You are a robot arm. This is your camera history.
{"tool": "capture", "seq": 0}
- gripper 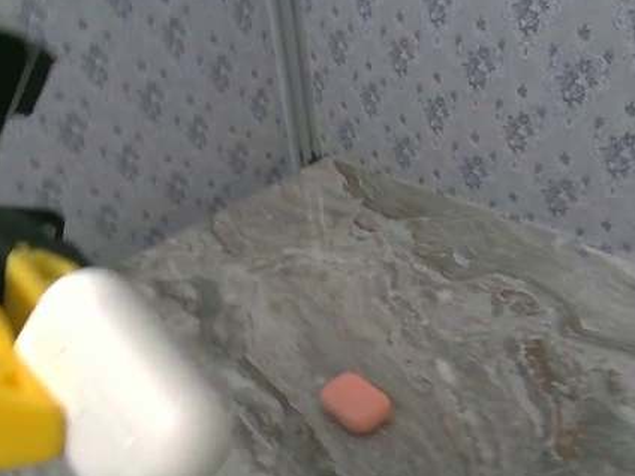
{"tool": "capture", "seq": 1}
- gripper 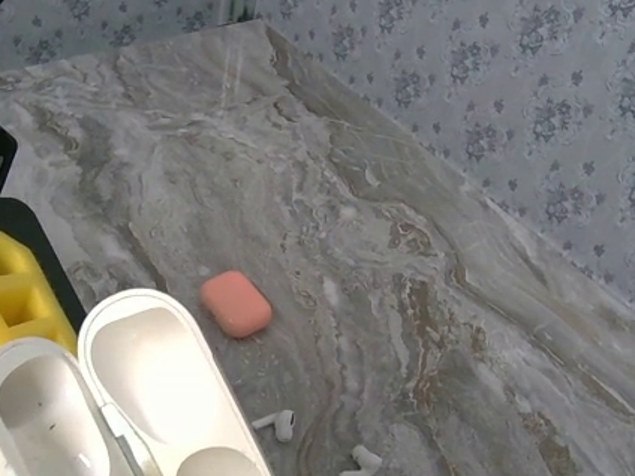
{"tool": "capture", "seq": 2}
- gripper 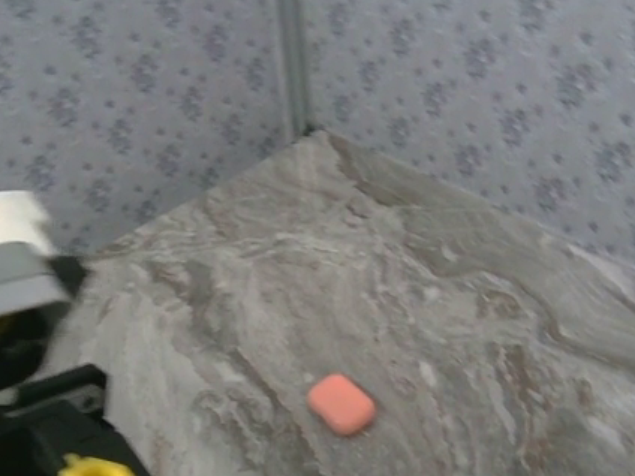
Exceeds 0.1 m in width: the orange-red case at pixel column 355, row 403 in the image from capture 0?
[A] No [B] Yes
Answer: A
